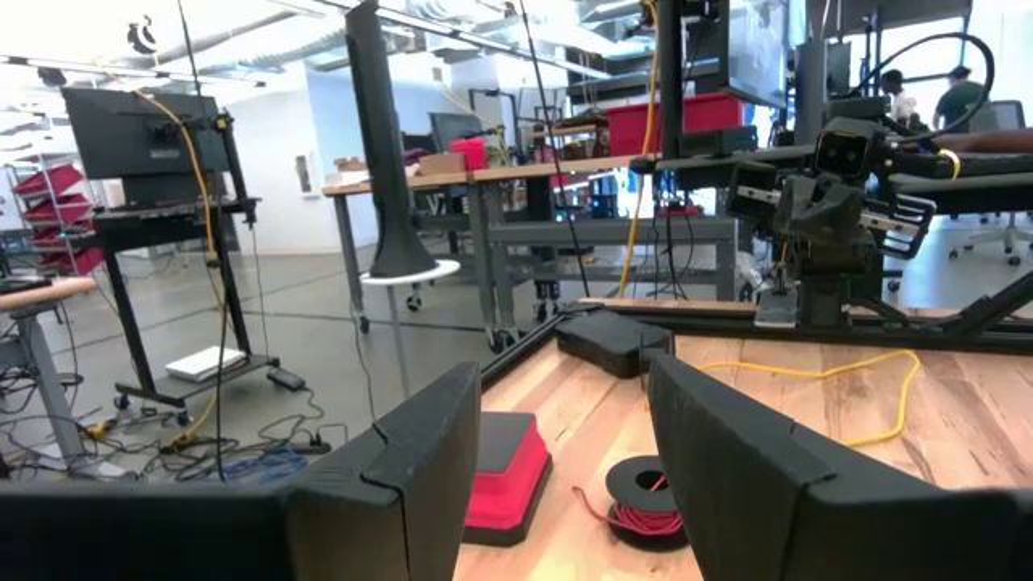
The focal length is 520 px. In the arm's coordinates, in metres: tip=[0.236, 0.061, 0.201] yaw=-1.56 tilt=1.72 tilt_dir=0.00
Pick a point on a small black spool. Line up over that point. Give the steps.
Small black spool: at (636, 473)
Going straight down, the gripper lands: below the image
Gap right in the image ≈ 0.062 m
Gap up in the image ≈ 0.276 m
Image right, in the arm's axes = (cos(yaw), sin(yaw)) = (cos(-1.56), sin(-1.56)) = (0.011, -1.000)
Image up, in the arm's axes = (-sin(yaw), cos(yaw)) = (1.000, 0.011)
Move = gap right · image right + gap up · image up = 0.062 · (0.011, -1.000) + 0.276 · (1.000, 0.011) = (0.277, -0.059) m
Goal = tip + move = (0.236, 0.061) + (0.277, -0.059) = (0.513, 0.002) m
Length of the move = √(0.277² + (-0.059)²) = 0.283 m
Lined up before moving (within 0.02 m)? 0.283 ≥ 0.02, so no
